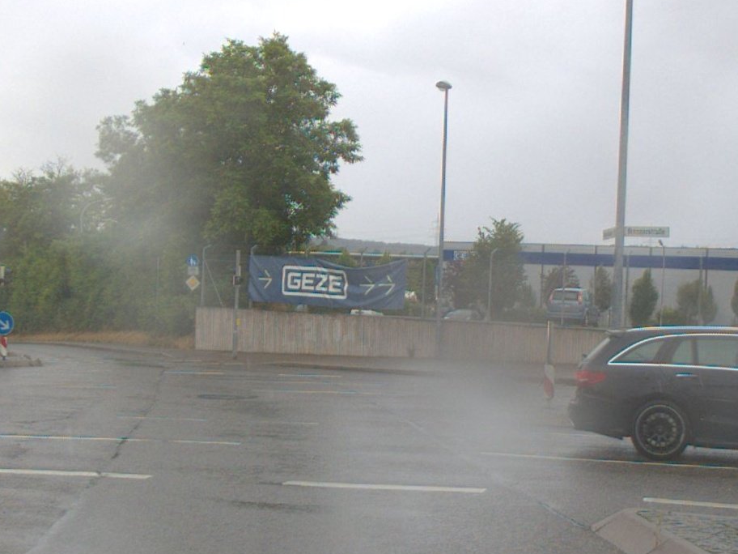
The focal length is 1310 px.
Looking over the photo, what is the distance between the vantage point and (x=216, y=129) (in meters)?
49.4

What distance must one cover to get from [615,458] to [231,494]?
5204mm

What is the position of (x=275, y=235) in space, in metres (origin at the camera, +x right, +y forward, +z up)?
(-3.50, 48.84, 1.48)

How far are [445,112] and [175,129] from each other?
14.0 metres

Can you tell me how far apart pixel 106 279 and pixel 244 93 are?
84.2ft

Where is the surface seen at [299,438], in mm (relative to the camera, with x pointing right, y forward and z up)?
(-860, 15933, -1881)

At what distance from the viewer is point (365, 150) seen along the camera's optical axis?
5142cm

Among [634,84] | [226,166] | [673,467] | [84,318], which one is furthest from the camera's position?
[84,318]

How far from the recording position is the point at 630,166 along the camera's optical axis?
66.0ft

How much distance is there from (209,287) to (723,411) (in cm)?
3499

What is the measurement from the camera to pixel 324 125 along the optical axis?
168 ft

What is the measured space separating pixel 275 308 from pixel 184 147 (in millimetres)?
7928

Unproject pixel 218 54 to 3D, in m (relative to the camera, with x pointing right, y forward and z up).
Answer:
(-5.69, 49.46, 8.00)

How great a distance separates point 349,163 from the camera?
50877 mm

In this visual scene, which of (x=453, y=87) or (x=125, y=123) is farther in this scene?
(x=125, y=123)

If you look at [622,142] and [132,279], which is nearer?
[622,142]

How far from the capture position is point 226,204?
157 ft

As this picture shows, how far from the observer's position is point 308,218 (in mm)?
49270

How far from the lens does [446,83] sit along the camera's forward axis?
3908cm

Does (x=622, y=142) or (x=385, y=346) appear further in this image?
(x=385, y=346)

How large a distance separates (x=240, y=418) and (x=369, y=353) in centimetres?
2302

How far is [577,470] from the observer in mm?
13178

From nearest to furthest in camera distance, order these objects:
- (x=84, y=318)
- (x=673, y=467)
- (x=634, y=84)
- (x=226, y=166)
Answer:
1. (x=673, y=467)
2. (x=634, y=84)
3. (x=226, y=166)
4. (x=84, y=318)
